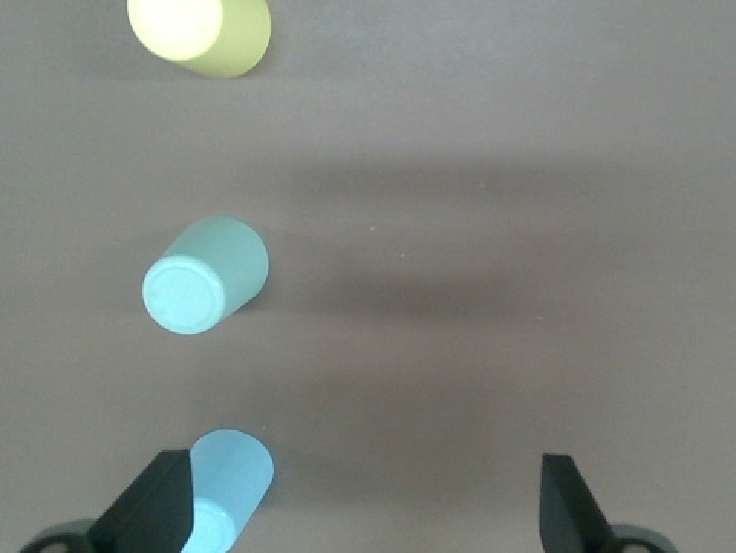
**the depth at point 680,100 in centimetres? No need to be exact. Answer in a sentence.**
It's 42 cm away.

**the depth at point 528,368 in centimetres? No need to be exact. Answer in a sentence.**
It's 49 cm away.

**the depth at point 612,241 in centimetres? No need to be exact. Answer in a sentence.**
It's 45 cm away.

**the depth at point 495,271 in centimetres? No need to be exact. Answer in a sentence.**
It's 47 cm away.

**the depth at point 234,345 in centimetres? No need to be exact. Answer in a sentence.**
It's 51 cm away.

